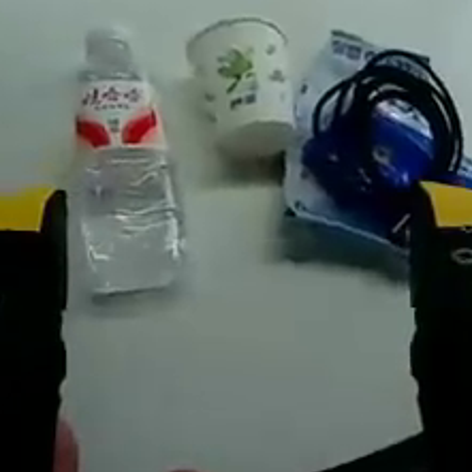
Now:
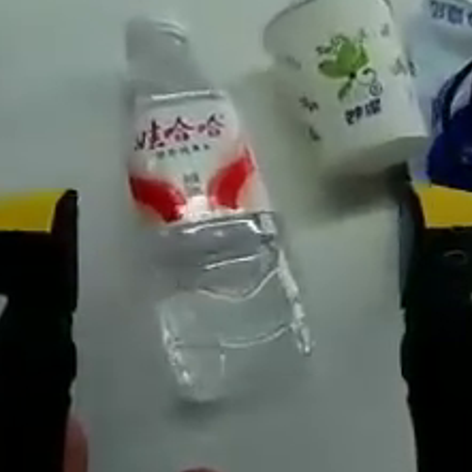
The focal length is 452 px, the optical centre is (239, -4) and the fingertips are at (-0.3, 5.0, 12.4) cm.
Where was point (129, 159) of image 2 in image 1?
[77, 113]
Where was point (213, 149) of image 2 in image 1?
[131, 109]
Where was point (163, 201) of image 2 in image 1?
[93, 134]
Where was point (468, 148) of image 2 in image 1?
[335, 144]
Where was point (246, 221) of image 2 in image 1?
[149, 159]
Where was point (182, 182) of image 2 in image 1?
[107, 124]
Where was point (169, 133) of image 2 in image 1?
[105, 96]
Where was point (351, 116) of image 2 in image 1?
[234, 104]
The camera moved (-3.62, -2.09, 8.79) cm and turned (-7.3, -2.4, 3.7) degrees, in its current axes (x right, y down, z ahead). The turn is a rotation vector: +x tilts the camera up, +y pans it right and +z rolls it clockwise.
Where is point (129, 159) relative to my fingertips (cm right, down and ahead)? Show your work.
In image 1: (77, 113)
Lens distortion: noticeable, but triangulation still works here
Without the rotation = (77, 113) rotated by (7.3, 2.4, -3.7) degrees = (108, 61)
Disparity in y = 61 - 159 = -98 px
Pixels from centre = 61 - (-4) = 65 px
Depth = (focal length * move down - pixels from centre * move ahead) / disparity = (452 * (-2.09) - 65 * 8.79) / (-98) = (-944.68 - 571.35) / (-98) = -1516.03 / (-98) = 15.5 cm
Right of the camera: about -4.1 cm
Down from the camera: about 6.0 cm
From the fingertips = (right, down, depth) - fingertips = (-4.1, 6.0, 15.5) - (-0.3, 5.0, 12.4) = (-3.8, 1.0, 3.1) cm
Between the fingers? no
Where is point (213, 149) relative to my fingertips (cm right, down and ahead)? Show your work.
In image 1: (131, 109)
Lens distortion: small
Without the rotation = (131, 109) rotated by (7.3, 2.4, -3.7) degrees = (159, 55)
Disparity in y = 55 - 149 = -94 px
Pixels from centre = 55 - (-4) = 59 px
Depth = (focal length * move down - pixels from centre * move ahead) / disparity = (452 * (-2.09) - 59 * 8.79) / (-94) = (-944.68 - 518.61) / (-94) = -1463.29 / (-94) = 15.6 cm
Right of the camera: about -0.9 cm
Down from the camera: about 5.5 cm
From the fingertips = (right, down, depth) - fingertips = (-0.9, 5.5, 15.6) - (-0.3, 5.0, 12.4) = (-0.6, 0.5, 3.2) cm
Between the fingers? no
